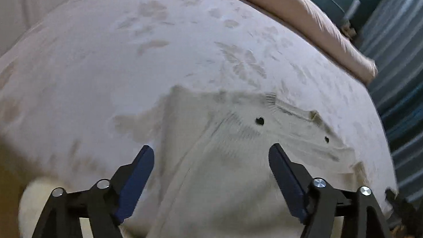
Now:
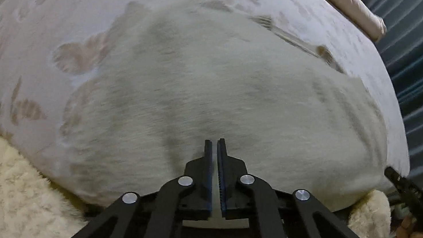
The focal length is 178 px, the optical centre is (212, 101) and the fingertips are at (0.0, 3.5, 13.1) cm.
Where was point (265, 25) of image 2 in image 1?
[270, 102]
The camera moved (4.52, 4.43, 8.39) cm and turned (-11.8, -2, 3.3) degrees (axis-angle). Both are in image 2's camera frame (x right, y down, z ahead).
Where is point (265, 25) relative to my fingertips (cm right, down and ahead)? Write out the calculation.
In image 1: (270, 102)
Lens distortion: too large to triangulate
Depth ~ 26.0 cm
Right of the camera ~ 8.5 cm
Down from the camera ~ -12.2 cm
Offset = (right, down, depth) - fingertips = (8.5, -12.2, 26.0) - (0.0, 3.5, 13.1) = (8.5, -15.7, 12.9) cm
Between the fingers? no
